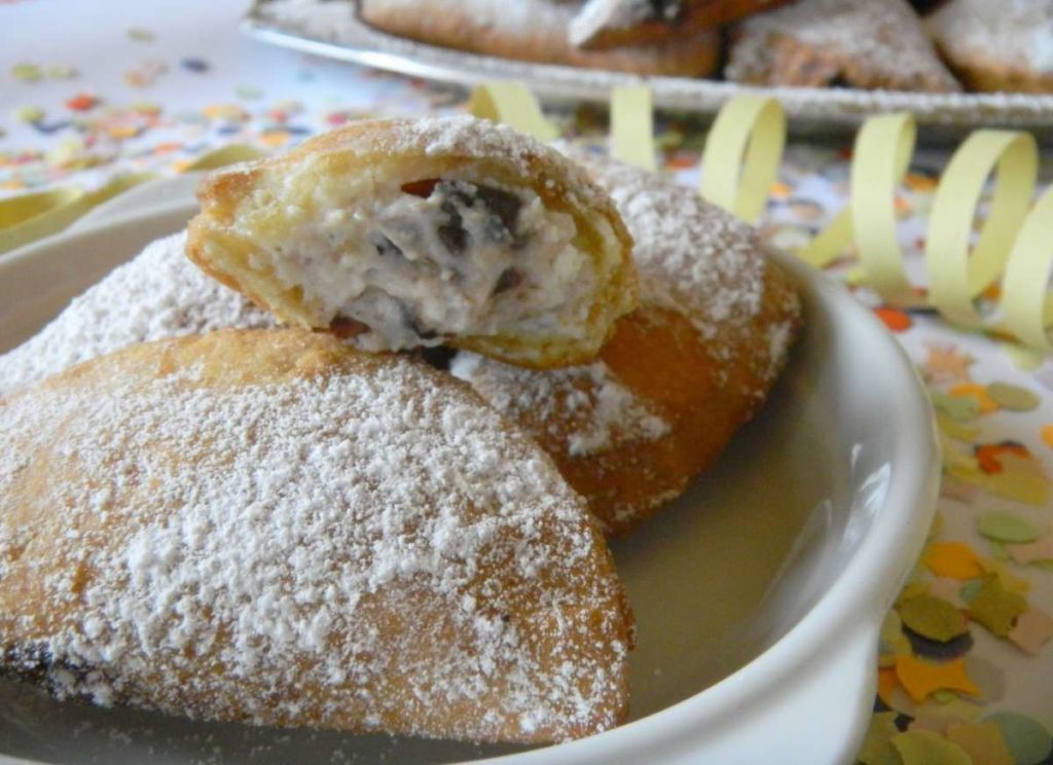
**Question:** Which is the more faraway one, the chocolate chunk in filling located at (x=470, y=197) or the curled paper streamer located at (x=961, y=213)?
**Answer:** curled paper streamer

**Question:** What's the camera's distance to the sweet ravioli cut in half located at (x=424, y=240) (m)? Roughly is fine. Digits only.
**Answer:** 0.19

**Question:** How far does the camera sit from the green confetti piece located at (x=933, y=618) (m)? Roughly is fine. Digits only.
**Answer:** 0.20

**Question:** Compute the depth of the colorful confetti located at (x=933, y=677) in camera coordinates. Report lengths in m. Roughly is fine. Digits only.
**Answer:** 0.19

